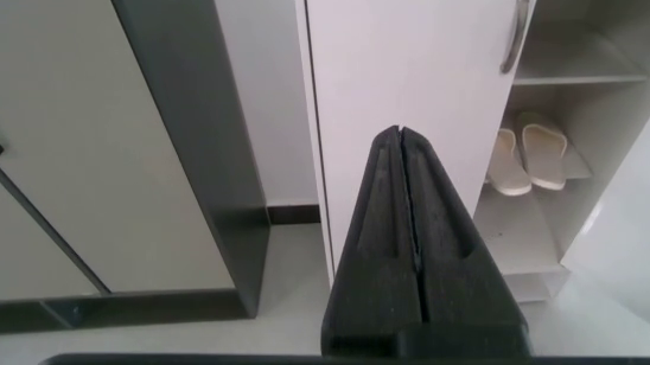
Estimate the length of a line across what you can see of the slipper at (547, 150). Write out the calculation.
Actual size ≈ 8.6 cm
Edges: (521, 153), (566, 149)
Size in pixels = sqrt((566 - 521)^2 + (153 - 149)^2) = 45 px
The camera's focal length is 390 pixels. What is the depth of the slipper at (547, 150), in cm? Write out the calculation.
Distance = focal length * actual size / size in pixels = 390 * 8.6 / 45 = 74.5 cm
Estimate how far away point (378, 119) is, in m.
0.493
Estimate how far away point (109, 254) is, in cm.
64.7
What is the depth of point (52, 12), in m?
0.379
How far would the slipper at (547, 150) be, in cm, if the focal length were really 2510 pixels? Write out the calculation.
Distance = focal length * actual size / size in pixels = 2510 * 8.6 / 45 = 479.7 cm
